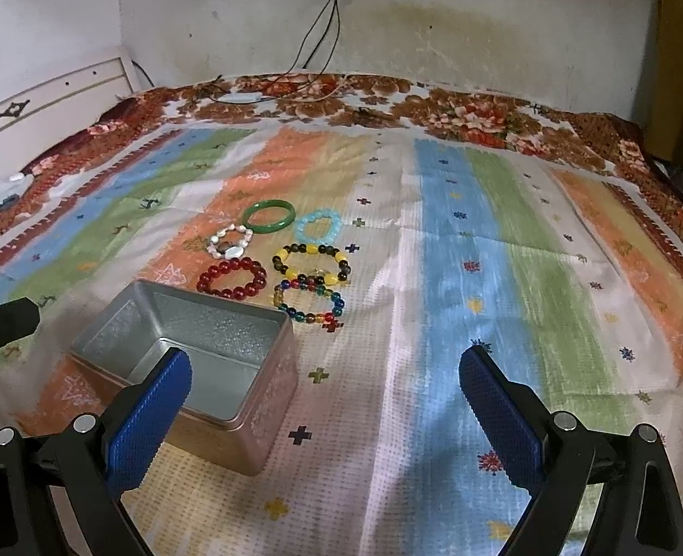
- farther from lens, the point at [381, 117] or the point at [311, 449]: The point at [381, 117].
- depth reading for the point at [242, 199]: 488 mm.
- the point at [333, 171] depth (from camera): 562 mm.
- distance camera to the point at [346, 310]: 321 mm.
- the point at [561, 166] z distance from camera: 695 mm.
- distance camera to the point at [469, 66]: 899 mm.
